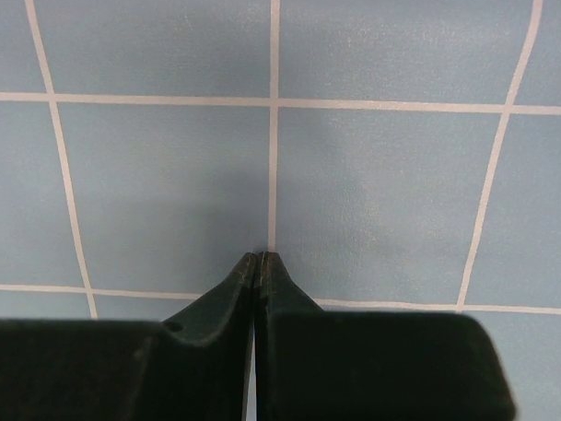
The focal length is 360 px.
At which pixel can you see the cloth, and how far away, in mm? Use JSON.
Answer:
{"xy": [378, 178], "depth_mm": 138}

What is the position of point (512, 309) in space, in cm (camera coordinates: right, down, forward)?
(10.0, 4.2, 15.5)

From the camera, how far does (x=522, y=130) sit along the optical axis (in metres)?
0.129

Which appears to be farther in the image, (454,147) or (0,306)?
(0,306)

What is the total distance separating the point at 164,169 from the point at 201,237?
0.101 feet

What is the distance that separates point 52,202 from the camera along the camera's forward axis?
0.479 feet

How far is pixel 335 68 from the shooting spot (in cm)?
12.5

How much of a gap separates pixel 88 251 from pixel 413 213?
135 mm

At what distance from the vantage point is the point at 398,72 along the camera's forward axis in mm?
125

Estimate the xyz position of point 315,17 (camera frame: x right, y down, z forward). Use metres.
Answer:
(0.012, -0.063, 0.120)

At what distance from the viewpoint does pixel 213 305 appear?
88mm

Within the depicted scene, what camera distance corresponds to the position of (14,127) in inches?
5.37

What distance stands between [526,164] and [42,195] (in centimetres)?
18.8

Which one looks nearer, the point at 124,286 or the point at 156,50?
the point at 156,50

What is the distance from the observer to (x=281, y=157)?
136 mm

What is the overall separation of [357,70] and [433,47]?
0.026m

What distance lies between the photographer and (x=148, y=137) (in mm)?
136

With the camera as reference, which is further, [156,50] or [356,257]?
[356,257]
